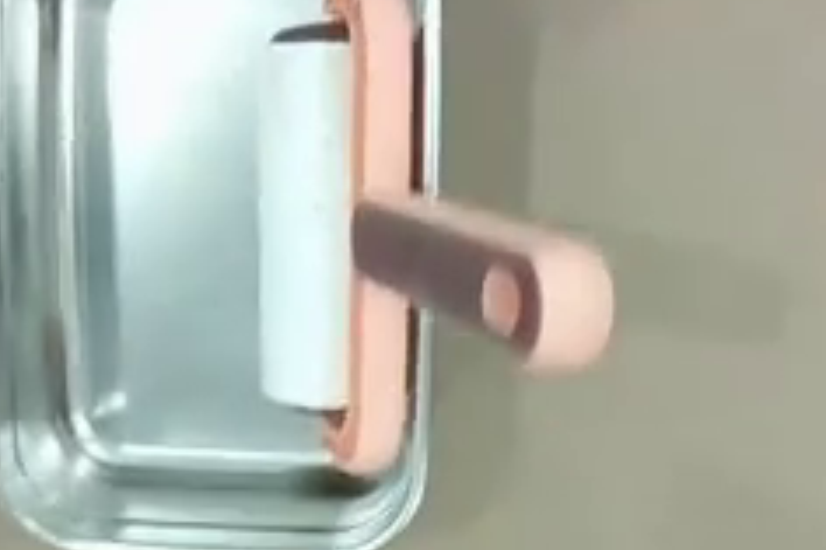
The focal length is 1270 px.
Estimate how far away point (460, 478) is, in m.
0.40
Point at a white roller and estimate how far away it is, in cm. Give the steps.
Position in the image: (309, 75)
Opposite edges: (306, 43), (306, 408)
Size in pixels = 408 - 43 = 365 px
Physical size ≈ 9.9 cm
Distance = focal length * physical size / size in pixels = 1270 * 9.9 / 365 = 34.4 cm
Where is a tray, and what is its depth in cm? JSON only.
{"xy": [124, 5], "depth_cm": 37.0}
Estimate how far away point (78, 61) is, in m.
0.37
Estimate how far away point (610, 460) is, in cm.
39.6
